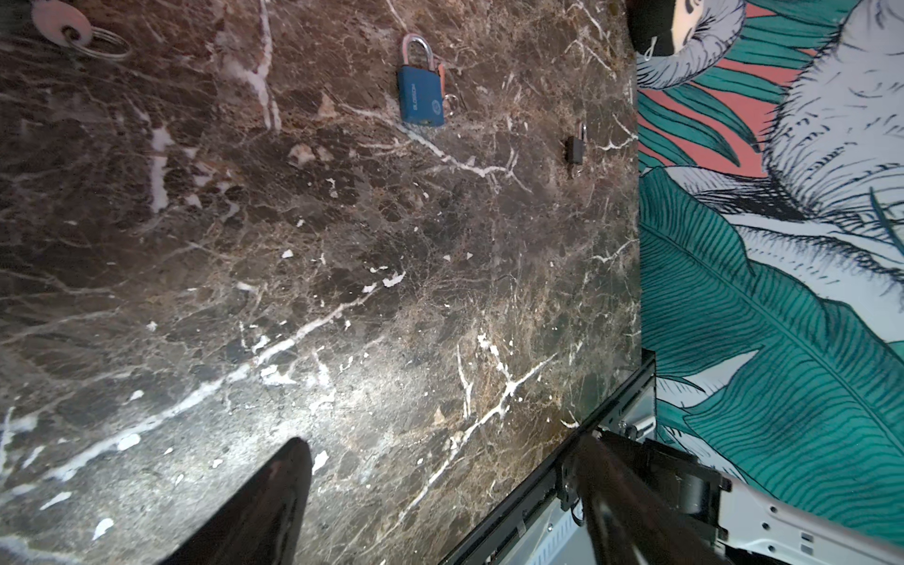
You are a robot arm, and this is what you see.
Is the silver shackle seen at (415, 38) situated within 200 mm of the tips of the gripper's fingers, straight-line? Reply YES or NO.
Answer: NO
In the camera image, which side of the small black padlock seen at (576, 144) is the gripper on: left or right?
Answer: left
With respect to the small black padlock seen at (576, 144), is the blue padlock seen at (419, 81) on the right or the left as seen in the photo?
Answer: left
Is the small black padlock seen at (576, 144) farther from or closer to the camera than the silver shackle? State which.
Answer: farther
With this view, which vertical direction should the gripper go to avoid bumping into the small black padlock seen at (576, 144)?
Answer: down
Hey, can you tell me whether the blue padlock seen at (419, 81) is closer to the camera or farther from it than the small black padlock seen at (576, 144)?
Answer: closer
